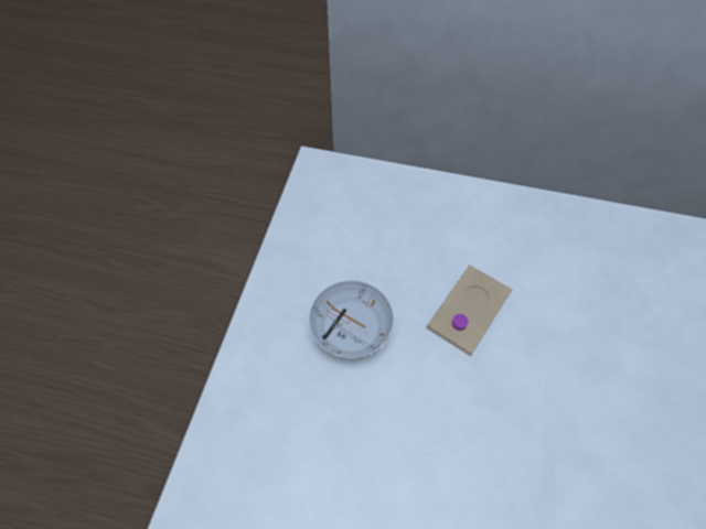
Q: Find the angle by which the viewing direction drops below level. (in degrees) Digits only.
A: 59
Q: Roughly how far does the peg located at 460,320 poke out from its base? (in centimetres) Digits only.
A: 1.2
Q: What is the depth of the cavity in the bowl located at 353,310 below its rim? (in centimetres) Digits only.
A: 3.0
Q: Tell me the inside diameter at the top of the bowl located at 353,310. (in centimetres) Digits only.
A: 11.6
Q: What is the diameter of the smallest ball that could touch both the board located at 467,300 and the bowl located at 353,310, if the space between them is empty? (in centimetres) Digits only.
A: 5.4
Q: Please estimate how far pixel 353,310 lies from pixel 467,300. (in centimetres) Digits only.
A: 17.0
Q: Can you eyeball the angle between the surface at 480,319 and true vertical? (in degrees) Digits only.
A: 90
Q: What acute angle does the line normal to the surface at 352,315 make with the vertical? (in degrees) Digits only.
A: 0
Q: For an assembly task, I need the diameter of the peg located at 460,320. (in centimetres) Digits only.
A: 2.2
